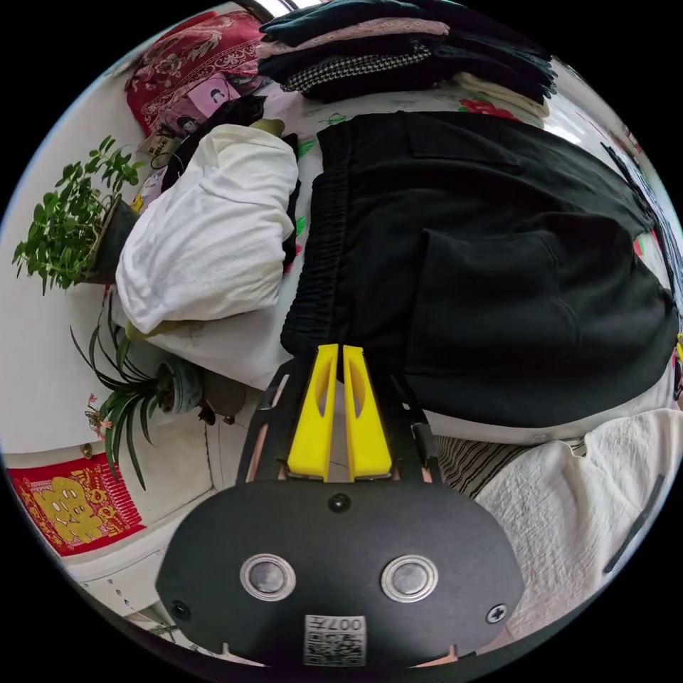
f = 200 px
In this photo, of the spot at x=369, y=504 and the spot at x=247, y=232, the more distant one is the spot at x=247, y=232.
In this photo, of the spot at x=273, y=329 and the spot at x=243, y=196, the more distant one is the spot at x=273, y=329.
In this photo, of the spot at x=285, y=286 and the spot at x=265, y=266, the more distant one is the spot at x=285, y=286.
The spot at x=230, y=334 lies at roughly 28.2 cm from the camera.
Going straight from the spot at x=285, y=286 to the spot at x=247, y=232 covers 9.9 cm.
